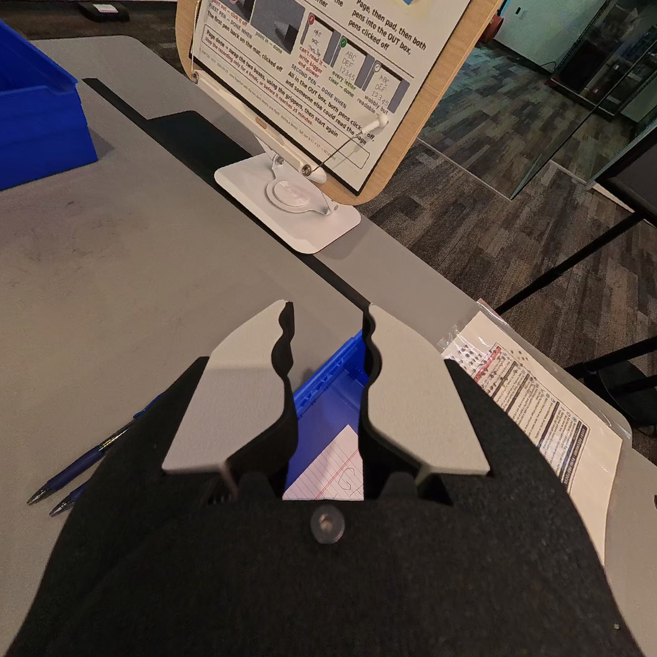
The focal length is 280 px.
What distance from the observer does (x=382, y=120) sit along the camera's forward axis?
0.879 feet

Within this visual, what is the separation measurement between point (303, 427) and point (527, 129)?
445.5cm

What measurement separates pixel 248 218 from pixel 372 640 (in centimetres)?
48.0

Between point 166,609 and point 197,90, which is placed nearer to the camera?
point 166,609

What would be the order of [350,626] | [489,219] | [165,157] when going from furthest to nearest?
1. [489,219]
2. [165,157]
3. [350,626]

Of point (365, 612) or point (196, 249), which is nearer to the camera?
point (365, 612)

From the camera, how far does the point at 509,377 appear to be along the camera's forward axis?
1.405ft

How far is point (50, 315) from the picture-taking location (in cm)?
30.2

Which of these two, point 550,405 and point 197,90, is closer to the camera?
point 550,405

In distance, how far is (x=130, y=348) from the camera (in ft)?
1.009

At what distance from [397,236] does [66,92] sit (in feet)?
5.050

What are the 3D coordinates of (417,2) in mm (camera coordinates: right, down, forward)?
(72, -266, 229)

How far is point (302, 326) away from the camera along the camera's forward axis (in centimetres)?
37.8

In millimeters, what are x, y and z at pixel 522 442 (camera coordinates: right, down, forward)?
(47, 27, 67)

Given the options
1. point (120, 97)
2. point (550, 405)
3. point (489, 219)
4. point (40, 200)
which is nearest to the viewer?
point (40, 200)

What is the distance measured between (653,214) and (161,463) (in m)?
0.975

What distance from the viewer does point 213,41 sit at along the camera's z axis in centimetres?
32.8

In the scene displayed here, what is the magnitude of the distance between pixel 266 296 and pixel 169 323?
0.122 meters

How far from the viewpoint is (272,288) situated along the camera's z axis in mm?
394

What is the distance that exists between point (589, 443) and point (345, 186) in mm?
495

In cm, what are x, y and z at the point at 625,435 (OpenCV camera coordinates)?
(45.8, 16.5, 43.3)

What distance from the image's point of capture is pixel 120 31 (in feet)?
6.578

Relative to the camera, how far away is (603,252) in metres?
2.247
